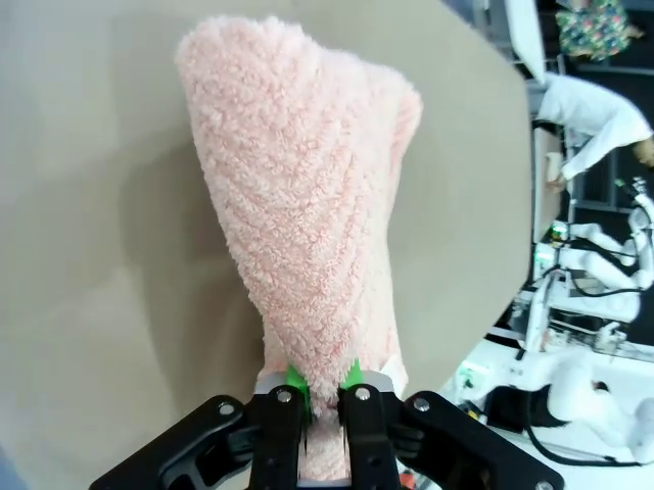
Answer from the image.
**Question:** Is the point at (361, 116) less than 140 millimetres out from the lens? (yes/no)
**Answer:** yes

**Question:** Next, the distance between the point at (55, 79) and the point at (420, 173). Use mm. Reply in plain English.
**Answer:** From the point at (55, 79) to the point at (420, 173) it is 367 millimetres.

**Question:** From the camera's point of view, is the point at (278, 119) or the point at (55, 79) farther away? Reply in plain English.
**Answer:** Of the point at (55, 79) and the point at (278, 119), the one farther from the camera is the point at (55, 79).

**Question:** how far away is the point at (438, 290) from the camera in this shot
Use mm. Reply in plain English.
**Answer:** The point at (438, 290) is at a depth of 486 millimetres.

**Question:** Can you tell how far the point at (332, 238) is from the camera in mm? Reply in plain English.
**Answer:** The estimated depth of the point at (332, 238) from the camera is 109 millimetres.

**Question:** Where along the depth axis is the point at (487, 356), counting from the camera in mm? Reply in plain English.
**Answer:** Seen from the camera, the point at (487, 356) lies at a depth of 946 millimetres.

